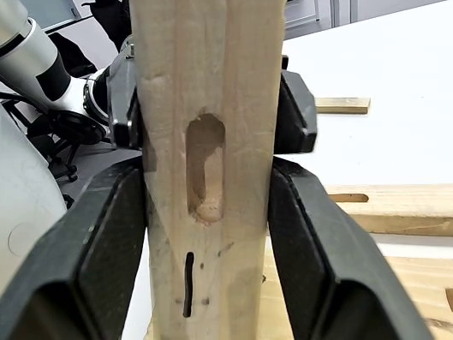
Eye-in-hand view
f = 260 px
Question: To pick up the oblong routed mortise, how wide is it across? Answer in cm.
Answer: A grasp on the oblong routed mortise requires a jaw opening of about 1.1 centimetres.

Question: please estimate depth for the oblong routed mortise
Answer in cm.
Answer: In this image, the depth of the oblong routed mortise is roughly 8.0 centimetres.

